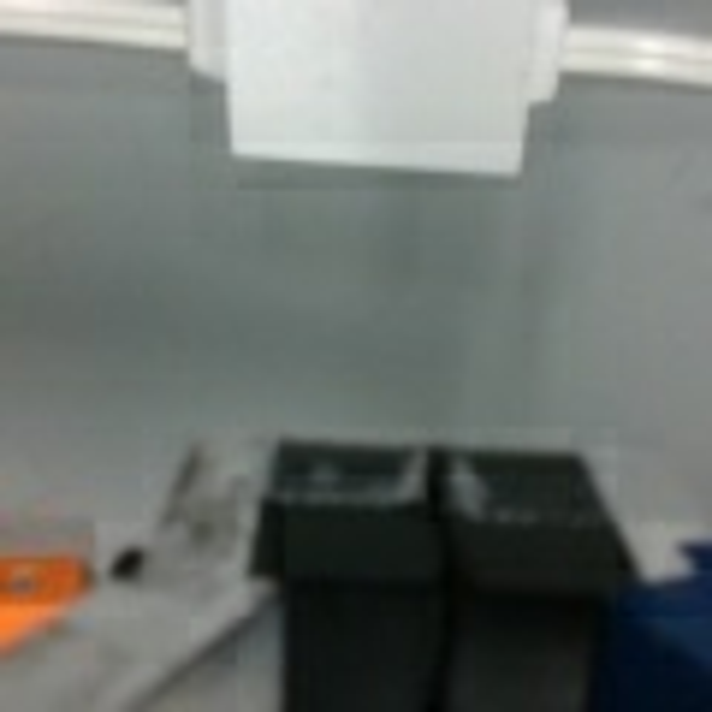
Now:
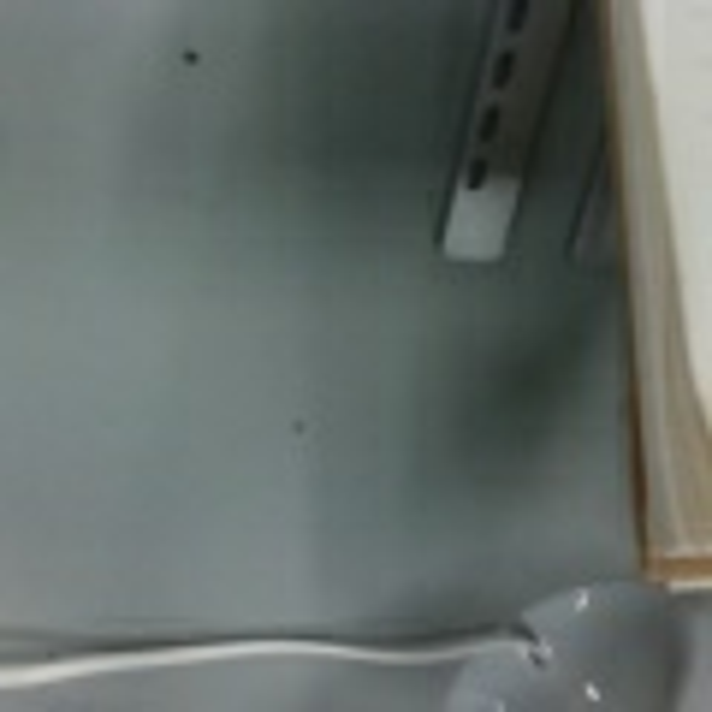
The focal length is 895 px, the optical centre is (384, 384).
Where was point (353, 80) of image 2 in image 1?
out of view
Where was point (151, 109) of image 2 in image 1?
out of view
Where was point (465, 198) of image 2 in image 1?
out of view
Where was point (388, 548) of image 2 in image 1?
out of view
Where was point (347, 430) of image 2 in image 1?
out of view
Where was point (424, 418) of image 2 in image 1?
out of view
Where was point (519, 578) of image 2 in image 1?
out of view
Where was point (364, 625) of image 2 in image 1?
out of view
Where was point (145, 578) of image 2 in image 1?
out of view
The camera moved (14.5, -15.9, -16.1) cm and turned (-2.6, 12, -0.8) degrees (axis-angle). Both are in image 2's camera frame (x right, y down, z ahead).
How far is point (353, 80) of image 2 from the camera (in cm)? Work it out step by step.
In image 1: out of view, so can't triangulate
Estimated depth ≈ 25.6 cm
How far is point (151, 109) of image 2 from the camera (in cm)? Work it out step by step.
In image 1: out of view, so can't triangulate
Estimated depth ≈ 24.8 cm
